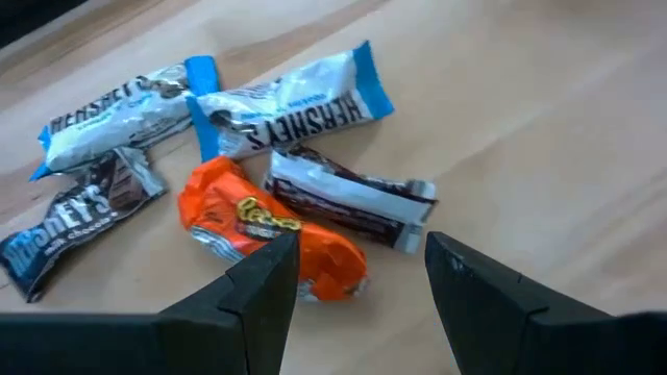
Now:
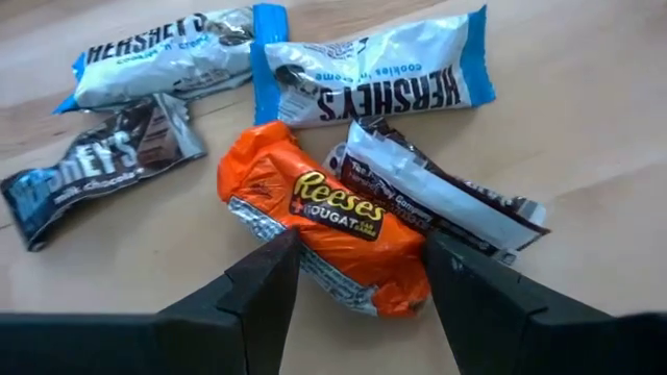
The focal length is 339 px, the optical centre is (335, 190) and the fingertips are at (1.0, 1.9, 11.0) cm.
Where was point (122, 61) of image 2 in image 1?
[82, 127]
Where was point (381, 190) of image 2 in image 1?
[305, 199]
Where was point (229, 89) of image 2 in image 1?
[178, 132]
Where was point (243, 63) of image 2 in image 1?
[184, 110]
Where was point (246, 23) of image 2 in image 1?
[181, 76]
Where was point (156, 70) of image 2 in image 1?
[112, 129]
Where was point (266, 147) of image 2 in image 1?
[213, 180]
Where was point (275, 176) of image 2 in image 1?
[222, 204]
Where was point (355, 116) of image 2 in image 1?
[280, 142]
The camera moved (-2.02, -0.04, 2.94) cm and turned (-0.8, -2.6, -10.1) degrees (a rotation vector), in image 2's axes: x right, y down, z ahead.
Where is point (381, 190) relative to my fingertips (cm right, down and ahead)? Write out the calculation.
In image 1: (305, 199)
Lens distortion: small
Without the rotation = (305, 199) rotated by (0.8, 2.6, 10.1) degrees = (320, 190)
Shift in x = 320 − 381 = -61 px
Pixels from centre = 320 − 335 = -15 px
Depth = (focal length × move right − pixels from centre × move ahead) ÷ shift = (339 × (-2.02) − (-15) × 2.94) ÷ (-61) = (-684.78 − (-44.1)) ÷ (-61) = -640.68 ÷ (-61) = 10.5 cm
Right of the camera = (x − centre x) × depth ÷ focal length = (381 − 335) × 10.5 ÷ 339 = 1.4 cm
Down from the camera = (y − centre y) × depth ÷ focal length = (190 − 190) × 10.5 ÷ 339 = 0.0 cm
Offset = (right, down, depth) − fingertips = (1.4, 0.0, 10.5) − (1.0, 1.9, 11.0) = (0.4, -1.9, -0.5) cm
Between the fingers? no
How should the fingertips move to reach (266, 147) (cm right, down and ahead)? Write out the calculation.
In image 1: (213, 180)
Lens distortion: small
Without the rotation = (213, 180) rotated by (0.8, 2.6, 10.1) degrees = (234, 156)
Shift in x = 234 − 266 = -32 px
Pixels from centre = 234 − 335 = -101 px
Depth = (focal length × move right − pixels from centre × move ahead) ÷ shift = (339 × (-2.02) − (-101) × 2.94) ÷ (-32) = (-684.78 − (-296.94)) ÷ (-32) = -387.84 ÷ (-32) = 12.1 cm
Right of the camera = (x − centre x) × depth ÷ focal length = (266 − 335) × 12.1 ÷ 339 = -2.5 cm
Down from the camera = (y − centre y) × depth ÷ focal length = (147 − 190) × 12.1 ÷ 339 = -1.5 cm
Offset = (right, down, depth) − fingertips = (-2.5, -1.5, 12.1) − (1.0, 1.9, 11.0) = (-3.5, -3.4, 1.1) cm
Between the fingers? no
